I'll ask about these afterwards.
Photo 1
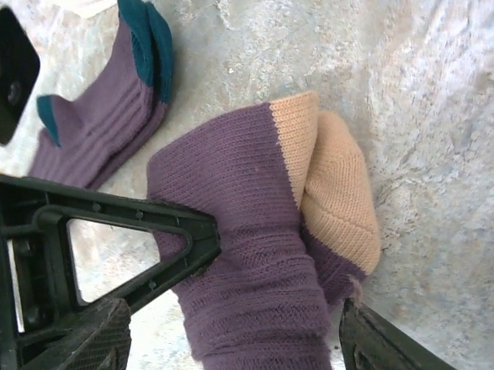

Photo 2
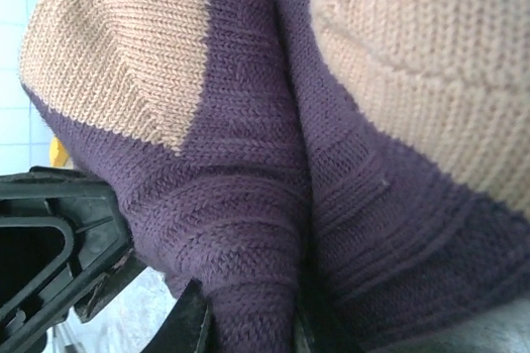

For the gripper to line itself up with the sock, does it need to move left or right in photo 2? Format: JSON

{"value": "left"}

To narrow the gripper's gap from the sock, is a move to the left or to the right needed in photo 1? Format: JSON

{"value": "right"}

